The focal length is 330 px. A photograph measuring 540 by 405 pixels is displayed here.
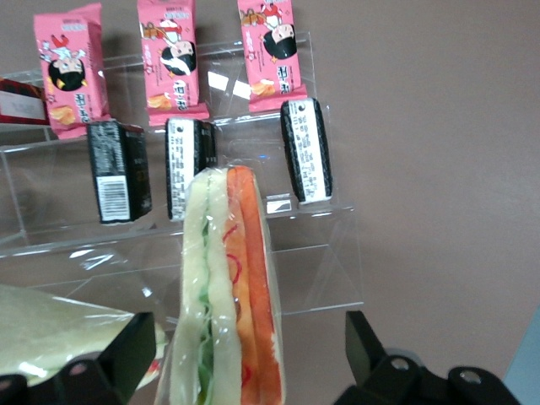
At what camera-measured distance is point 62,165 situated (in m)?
0.371

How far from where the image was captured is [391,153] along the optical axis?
1.225ft

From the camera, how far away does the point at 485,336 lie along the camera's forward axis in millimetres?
407

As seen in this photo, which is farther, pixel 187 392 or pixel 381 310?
pixel 381 310

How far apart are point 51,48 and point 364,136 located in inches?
12.66

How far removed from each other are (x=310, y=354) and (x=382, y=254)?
0.155m

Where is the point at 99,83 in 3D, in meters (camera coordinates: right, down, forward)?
(-0.165, -0.113, 0.305)

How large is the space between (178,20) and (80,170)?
20.4cm

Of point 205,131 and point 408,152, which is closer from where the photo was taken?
point 205,131

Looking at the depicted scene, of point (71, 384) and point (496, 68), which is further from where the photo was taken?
point (496, 68)

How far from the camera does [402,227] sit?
0.386 metres

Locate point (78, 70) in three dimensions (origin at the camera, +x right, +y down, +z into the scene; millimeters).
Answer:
(-178, -121, 294)

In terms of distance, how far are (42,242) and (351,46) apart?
42.4 cm

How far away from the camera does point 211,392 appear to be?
0.143 metres

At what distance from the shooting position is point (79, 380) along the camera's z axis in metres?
0.090

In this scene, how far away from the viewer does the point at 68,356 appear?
193 millimetres

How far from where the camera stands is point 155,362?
0.237 m
